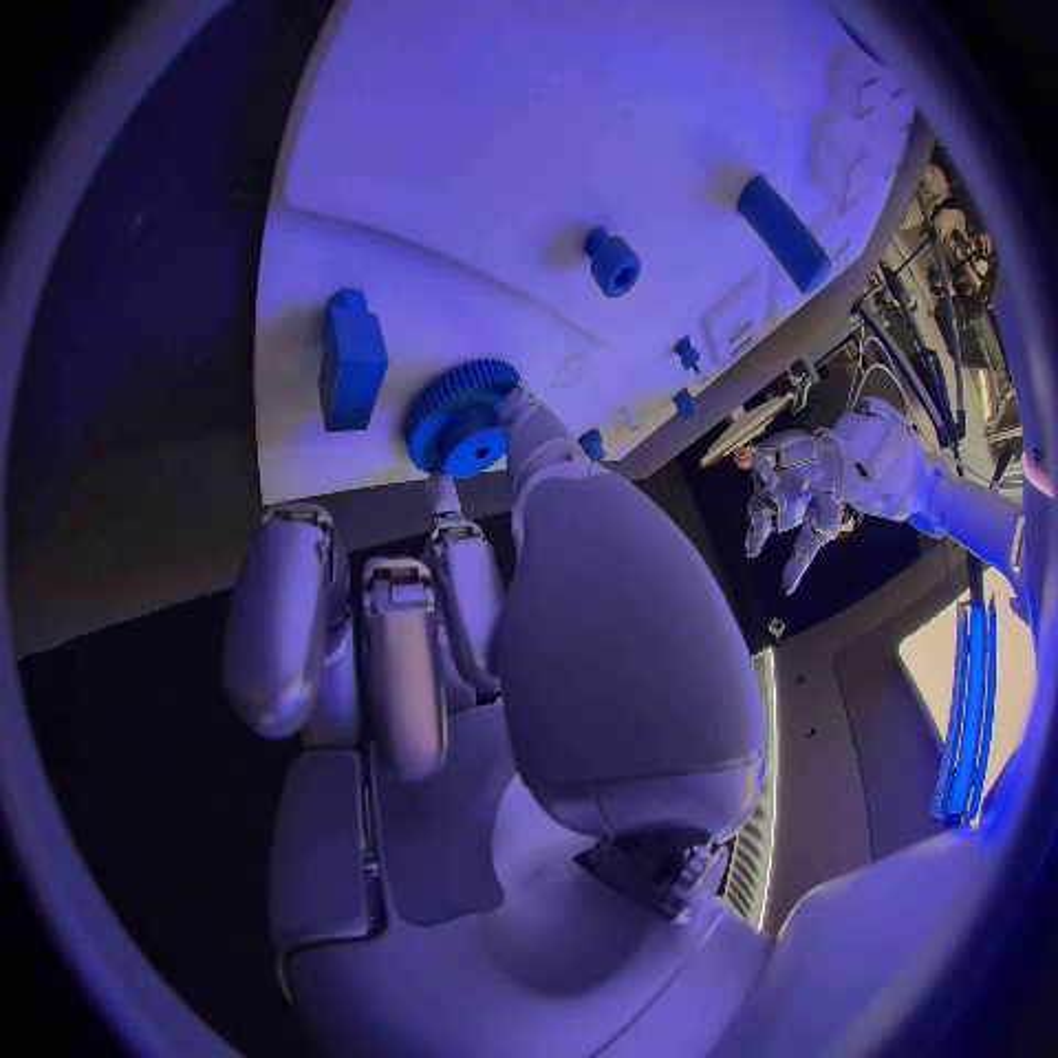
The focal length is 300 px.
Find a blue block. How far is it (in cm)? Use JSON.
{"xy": [351, 360], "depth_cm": 5.6}
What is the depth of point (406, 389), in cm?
10.8
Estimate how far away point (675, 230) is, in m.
0.079
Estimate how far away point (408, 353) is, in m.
0.094
